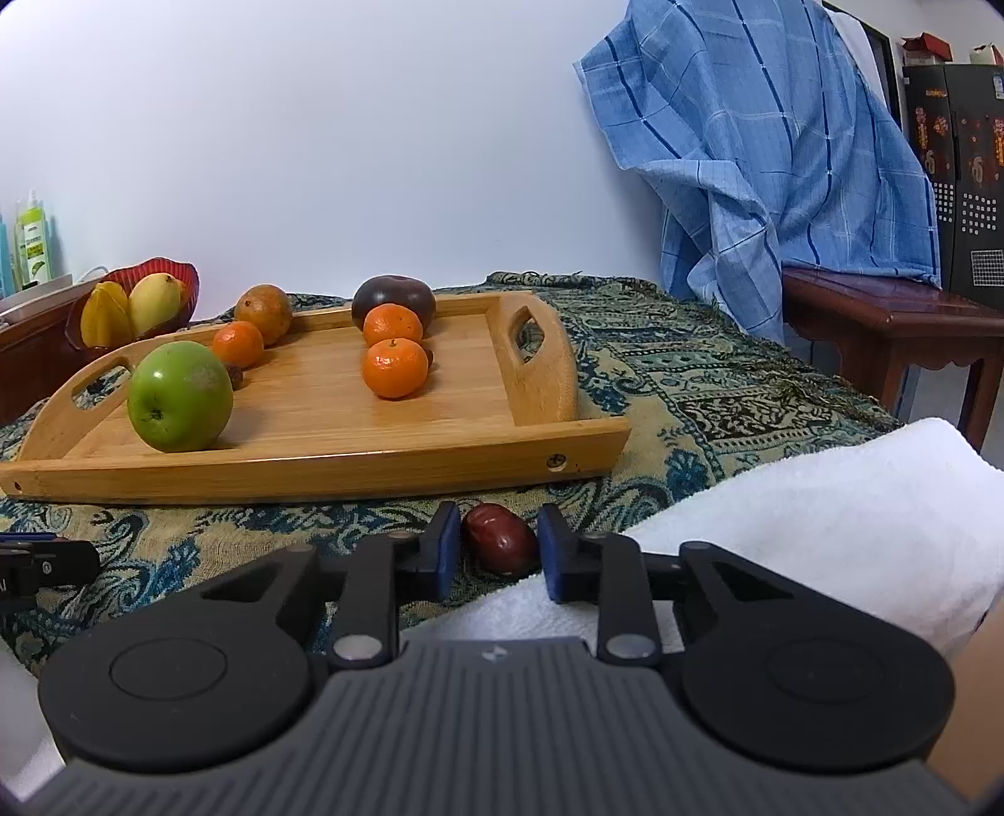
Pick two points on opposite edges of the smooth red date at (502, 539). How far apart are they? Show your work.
True size ~ 1.9 cm
Edge pixels: (475, 557), (527, 524)
Size in pixels = sqrt((527 - 475)**2 + (557 - 524)**2) = 62 px
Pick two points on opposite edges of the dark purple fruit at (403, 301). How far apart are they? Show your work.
True size ~ 6.5 cm
Edge pixels: (352, 300), (435, 302)
Size in pixels = sqrt((435 - 352)**2 + (302 - 300)**2) = 83 px
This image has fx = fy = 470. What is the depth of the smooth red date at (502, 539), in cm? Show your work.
Depth = focal length * true size / size in pixels = 470 * 1.9 / 62 = 14.4 cm
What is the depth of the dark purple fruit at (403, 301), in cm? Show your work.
Depth = focal length * true size / size in pixels = 470 * 6.5 / 83 = 36.8 cm
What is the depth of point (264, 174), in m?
0.648
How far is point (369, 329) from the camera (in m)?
0.305
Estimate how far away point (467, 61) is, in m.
0.623
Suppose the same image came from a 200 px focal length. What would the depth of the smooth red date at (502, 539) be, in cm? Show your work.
Depth = focal length * true size / size in pixels = 200 * 1.9 / 62 = 6.1 cm
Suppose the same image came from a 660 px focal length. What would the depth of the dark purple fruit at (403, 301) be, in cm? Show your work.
Depth = focal length * true size / size in pixels = 660 * 6.5 / 83 = 51.7 cm
